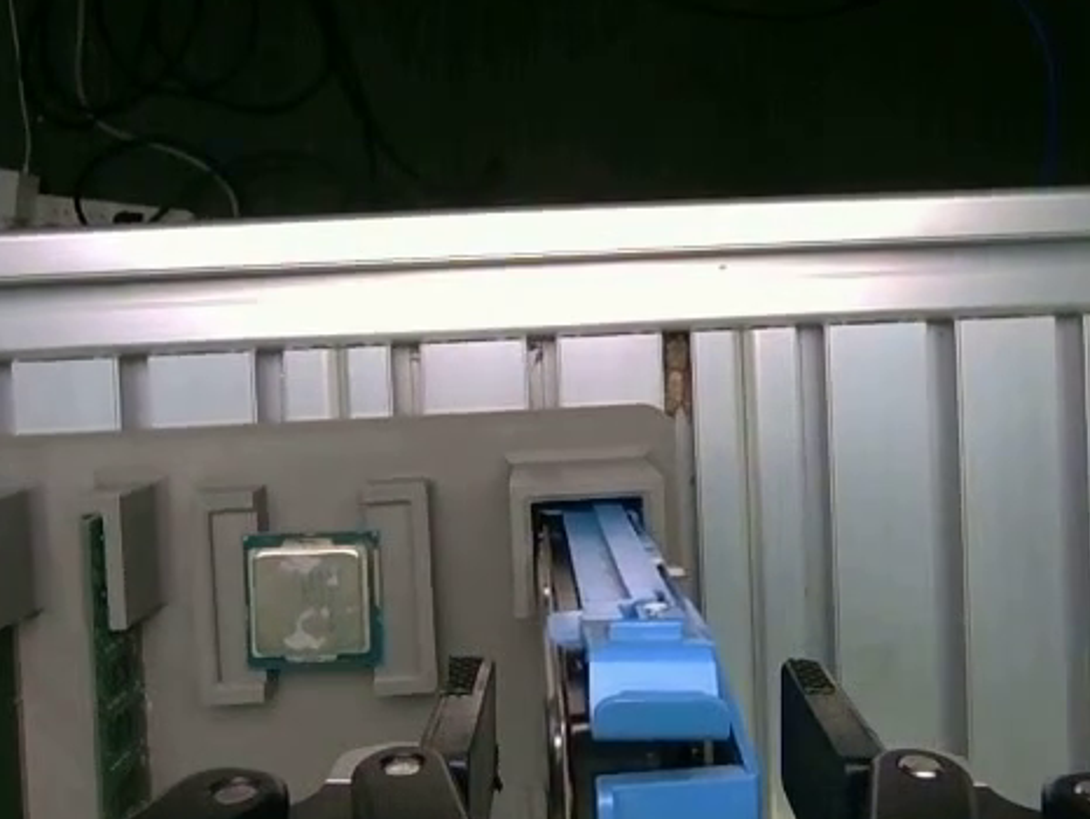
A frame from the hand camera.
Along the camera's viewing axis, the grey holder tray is 0.263 meters out.
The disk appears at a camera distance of 0.132 meters.
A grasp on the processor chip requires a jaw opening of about 0.036 meters.
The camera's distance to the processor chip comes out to 0.251 meters.
